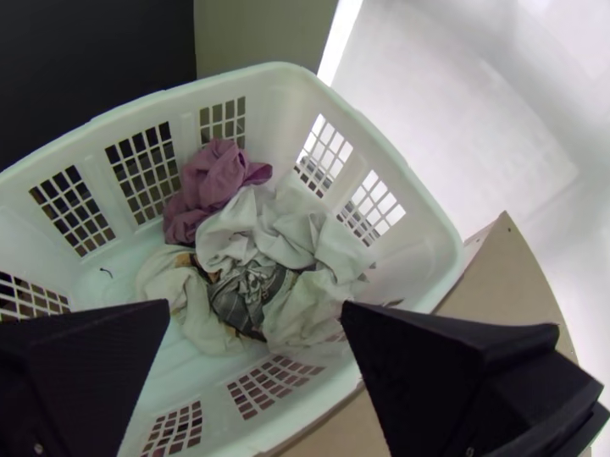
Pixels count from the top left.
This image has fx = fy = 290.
The camera's distance to the bunched mauve cloth garment @ (214,178) comes out to 408 mm.
The spot at (194,253) appears at a camera distance of 442 mm.
The bunched dark grey patterned garment @ (240,298) lies at roughly 399 mm from the camera.
Seen from the camera, of the spot at (318,13) and the spot at (248,313) the further one is the spot at (318,13).
Relative to the camera, the spot at (372,318) sits at a depth of 90 mm.
The distance separating the bunched mauve cloth garment @ (214,178) and the bunched dark grey patterned garment @ (240,298) is roughly 178 mm.
The spot at (57,289) appears at a camera distance of 338 mm.
